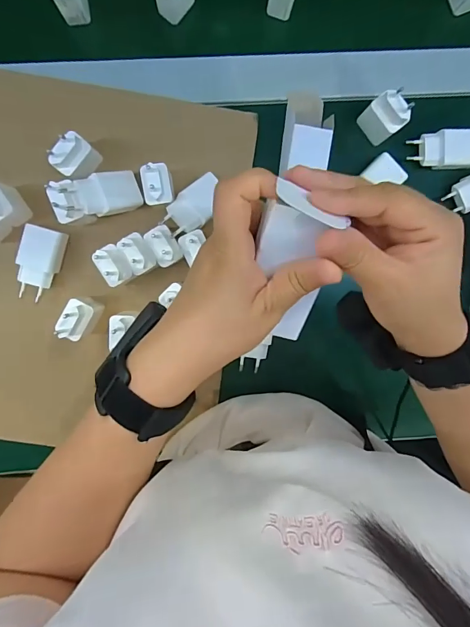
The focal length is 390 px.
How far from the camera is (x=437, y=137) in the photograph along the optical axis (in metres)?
0.420

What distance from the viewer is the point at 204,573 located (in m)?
0.166

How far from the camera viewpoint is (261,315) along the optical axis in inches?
8.57

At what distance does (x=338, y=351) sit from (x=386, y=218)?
0.955 ft

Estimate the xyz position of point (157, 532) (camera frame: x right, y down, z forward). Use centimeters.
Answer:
(-3.6, 10.1, 18.6)

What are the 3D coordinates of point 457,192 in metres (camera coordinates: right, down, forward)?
(0.251, -0.137, 0.432)

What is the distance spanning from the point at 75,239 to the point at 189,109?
20.2cm

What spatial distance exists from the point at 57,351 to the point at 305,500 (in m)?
0.342

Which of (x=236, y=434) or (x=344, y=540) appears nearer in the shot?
(x=344, y=540)

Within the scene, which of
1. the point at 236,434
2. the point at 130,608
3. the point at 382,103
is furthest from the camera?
the point at 382,103

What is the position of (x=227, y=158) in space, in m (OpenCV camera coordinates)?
(-0.009, -0.195, 0.479)

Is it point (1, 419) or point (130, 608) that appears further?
point (1, 419)

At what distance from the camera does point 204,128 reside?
18.15 inches

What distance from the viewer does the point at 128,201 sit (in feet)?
1.339

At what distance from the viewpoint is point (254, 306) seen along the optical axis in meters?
0.215

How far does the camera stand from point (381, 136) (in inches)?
17.02

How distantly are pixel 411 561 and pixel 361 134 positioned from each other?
1.371 feet

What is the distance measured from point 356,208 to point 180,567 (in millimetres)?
182

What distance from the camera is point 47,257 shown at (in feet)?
1.333

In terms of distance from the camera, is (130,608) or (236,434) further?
(236,434)

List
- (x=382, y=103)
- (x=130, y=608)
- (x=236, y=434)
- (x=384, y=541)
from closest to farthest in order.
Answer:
(x=130, y=608), (x=384, y=541), (x=236, y=434), (x=382, y=103)

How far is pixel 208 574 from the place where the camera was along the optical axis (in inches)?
6.53

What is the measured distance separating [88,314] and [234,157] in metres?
0.259
